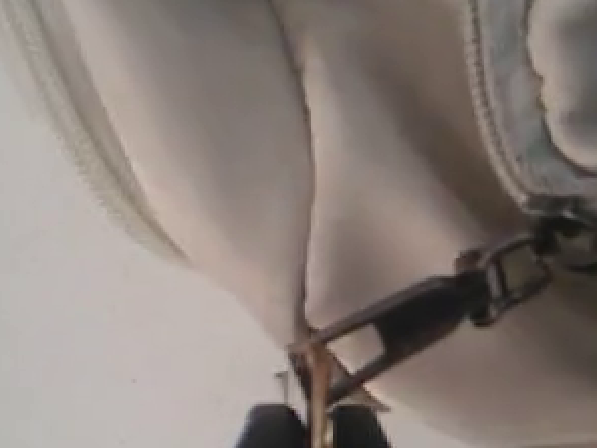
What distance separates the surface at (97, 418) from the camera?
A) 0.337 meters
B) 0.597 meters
A

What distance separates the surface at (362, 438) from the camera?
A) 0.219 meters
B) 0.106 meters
B

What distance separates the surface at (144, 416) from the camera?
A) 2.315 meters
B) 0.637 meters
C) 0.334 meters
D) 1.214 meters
C

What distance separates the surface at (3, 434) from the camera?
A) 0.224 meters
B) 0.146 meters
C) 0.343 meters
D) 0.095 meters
C

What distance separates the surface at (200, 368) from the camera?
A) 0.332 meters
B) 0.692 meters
A

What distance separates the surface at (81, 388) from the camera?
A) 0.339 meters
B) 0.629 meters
A

